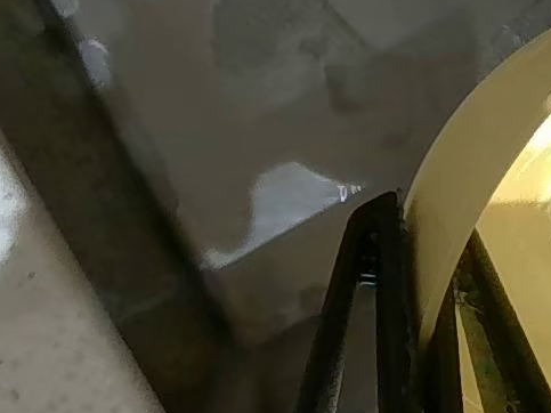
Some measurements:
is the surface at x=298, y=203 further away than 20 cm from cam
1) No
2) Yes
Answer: 2) Yes
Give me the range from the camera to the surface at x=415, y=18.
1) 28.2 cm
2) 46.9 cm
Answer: 2) 46.9 cm
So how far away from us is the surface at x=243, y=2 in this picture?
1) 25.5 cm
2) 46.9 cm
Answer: 2) 46.9 cm
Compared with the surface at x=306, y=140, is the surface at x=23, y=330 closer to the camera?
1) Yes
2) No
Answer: 1) Yes
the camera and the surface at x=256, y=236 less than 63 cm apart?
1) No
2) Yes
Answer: 2) Yes
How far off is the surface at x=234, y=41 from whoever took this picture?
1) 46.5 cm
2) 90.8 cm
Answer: 1) 46.5 cm
